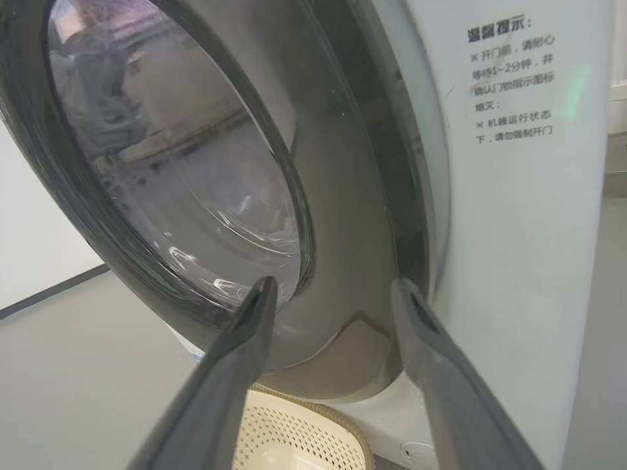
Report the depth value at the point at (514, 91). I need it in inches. approximately 4.2in
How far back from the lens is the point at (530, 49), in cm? approximately 9.8cm
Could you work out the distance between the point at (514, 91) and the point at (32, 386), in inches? approximately 48.4in
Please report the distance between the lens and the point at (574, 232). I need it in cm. approximately 12.1cm
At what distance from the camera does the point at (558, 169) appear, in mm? approximately 112mm
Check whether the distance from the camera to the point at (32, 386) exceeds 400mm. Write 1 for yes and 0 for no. 1
